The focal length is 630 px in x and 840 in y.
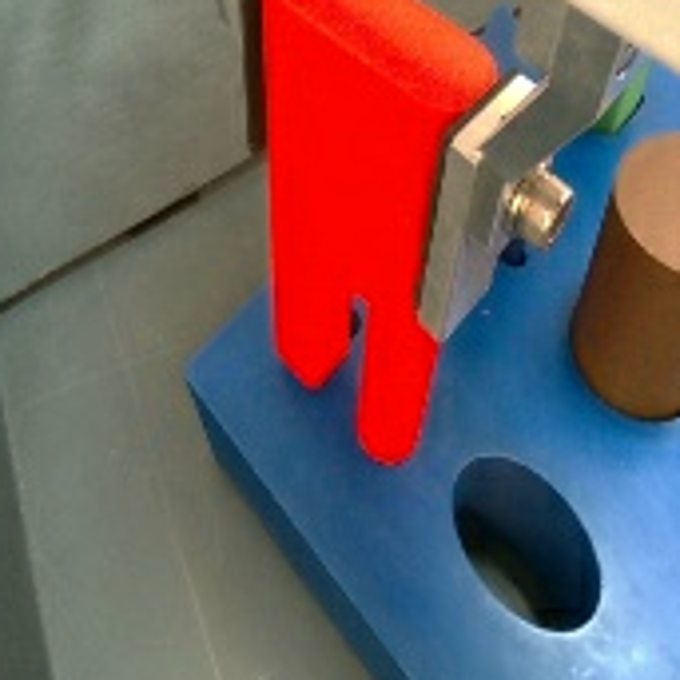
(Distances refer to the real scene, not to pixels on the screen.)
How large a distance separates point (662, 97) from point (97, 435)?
10.16 inches

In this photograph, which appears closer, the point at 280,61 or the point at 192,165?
the point at 280,61

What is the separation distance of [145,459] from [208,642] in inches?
2.55

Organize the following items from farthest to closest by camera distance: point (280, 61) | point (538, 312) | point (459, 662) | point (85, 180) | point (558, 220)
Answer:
point (85, 180), point (538, 312), point (459, 662), point (280, 61), point (558, 220)

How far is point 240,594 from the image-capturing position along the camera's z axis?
0.751ft

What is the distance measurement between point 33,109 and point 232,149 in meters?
0.095

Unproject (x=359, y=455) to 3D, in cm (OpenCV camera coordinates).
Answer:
(0.6, 2.7, 19.6)

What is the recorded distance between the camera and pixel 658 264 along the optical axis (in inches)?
6.27

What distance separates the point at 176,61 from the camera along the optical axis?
11.89 inches

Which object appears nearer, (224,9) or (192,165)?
(224,9)

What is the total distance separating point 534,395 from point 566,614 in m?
0.056

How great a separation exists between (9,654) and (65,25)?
0.678ft

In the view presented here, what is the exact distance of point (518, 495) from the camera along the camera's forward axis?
20.2cm

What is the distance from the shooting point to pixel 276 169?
0.152 meters

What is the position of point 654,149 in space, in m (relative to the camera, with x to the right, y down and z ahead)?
(0.088, -0.040, 0.176)

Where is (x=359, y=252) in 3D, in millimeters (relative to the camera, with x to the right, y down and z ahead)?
(4, -15, 144)

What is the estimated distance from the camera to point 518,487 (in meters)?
0.199

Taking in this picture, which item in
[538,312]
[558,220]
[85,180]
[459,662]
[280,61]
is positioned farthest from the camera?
[85,180]

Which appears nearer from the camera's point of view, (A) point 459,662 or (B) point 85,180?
(A) point 459,662

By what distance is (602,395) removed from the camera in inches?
7.80

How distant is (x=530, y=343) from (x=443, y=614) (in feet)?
0.247

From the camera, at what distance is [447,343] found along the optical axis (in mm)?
212

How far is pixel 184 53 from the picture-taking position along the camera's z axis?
303 millimetres
